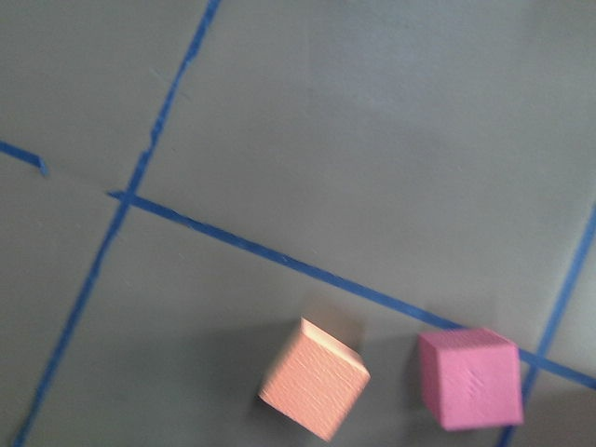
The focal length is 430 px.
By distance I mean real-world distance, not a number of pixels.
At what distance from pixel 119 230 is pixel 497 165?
1.136ft

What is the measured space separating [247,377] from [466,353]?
0.186 meters

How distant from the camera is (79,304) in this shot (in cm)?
38.7

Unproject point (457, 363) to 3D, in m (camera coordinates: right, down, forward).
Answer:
(0.120, 0.107, 0.327)

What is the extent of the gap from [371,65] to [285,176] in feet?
0.419

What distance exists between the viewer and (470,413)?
0.326 metres

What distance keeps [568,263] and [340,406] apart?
0.792 feet

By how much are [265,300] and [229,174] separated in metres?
0.118

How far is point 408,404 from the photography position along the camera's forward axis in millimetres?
382

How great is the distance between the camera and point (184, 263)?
1.272 ft

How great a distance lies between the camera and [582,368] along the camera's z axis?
382 mm

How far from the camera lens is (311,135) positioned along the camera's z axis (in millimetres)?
391

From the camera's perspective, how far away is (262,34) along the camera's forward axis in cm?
39.4

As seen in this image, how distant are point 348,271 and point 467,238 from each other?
0.110 meters

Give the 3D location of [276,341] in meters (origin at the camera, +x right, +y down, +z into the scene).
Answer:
(-0.021, 0.106, 0.384)

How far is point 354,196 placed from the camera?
0.389 metres

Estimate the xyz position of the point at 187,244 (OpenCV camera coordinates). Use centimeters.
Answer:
(-10.1, 2.0, 38.8)

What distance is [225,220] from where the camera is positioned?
1.276ft
